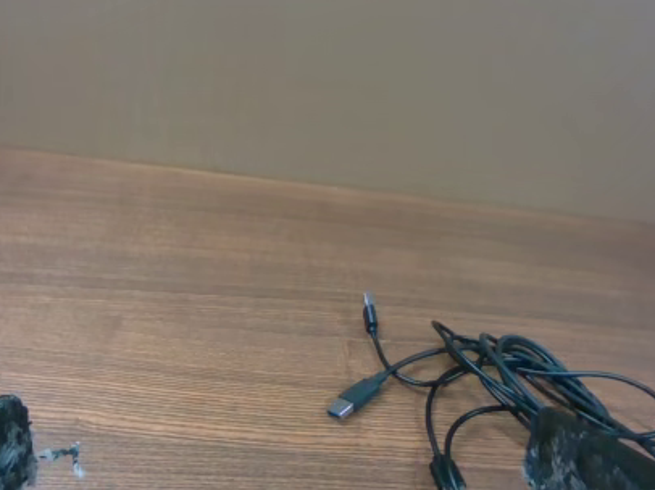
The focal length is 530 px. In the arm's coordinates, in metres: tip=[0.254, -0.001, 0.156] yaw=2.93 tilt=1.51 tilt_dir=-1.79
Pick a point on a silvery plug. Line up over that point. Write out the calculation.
Silvery plug: pixel (346, 406)
Where the gripper would land: below the picture
Offset right in the picture ≈ 0.058 m
Offset up in the picture ≈ 0.163 m
Picture right, in the arm's axes = (cos(yaw), sin(yaw)) = (cos(2.93), sin(2.93)) = (-0.978, 0.210)
Picture up, in the arm's axes = (-sin(yaw), cos(yaw)) = (-0.210, -0.978)
Move = offset right × picture right + offset up × picture up = 0.058 × (-0.978, 0.210) + 0.163 × (-0.210, -0.978) = (-0.091, -0.147) m
Target = tip + move = (0.254, -0.001) + (-0.091, -0.147) = (0.163, -0.148) m
Length of the move = √((-0.091)² + (-0.147)²) = 0.173 m
Lined up to begin with (within 0.02 m)? 0.173 ≥ 0.02, so no
